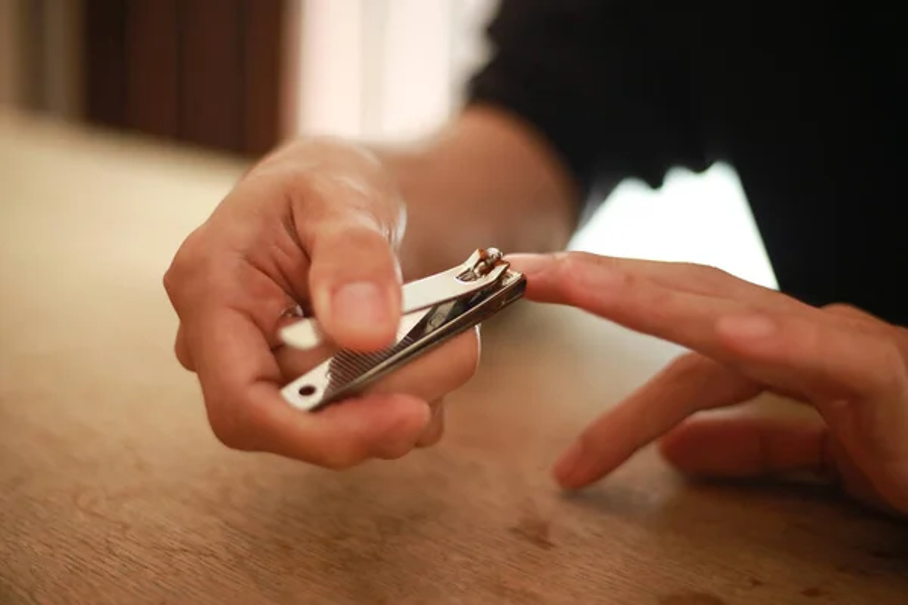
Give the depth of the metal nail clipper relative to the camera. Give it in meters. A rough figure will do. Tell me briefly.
The depth is 0.36 metres.
